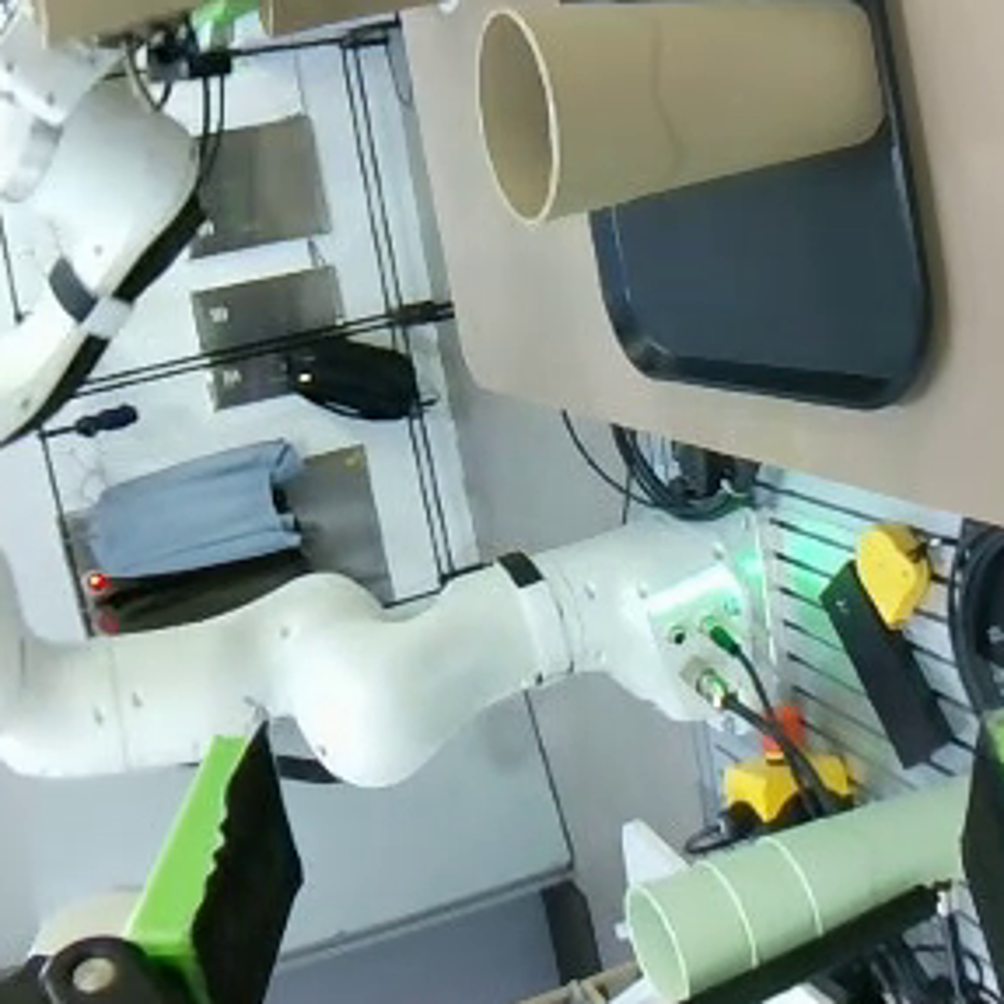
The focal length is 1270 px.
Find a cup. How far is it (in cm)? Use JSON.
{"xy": [613, 106], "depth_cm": 45.7}
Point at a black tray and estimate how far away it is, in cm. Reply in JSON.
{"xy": [778, 281], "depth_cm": 64.4}
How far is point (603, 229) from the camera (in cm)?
81.3
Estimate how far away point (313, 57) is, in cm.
428.9
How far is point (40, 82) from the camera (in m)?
0.680
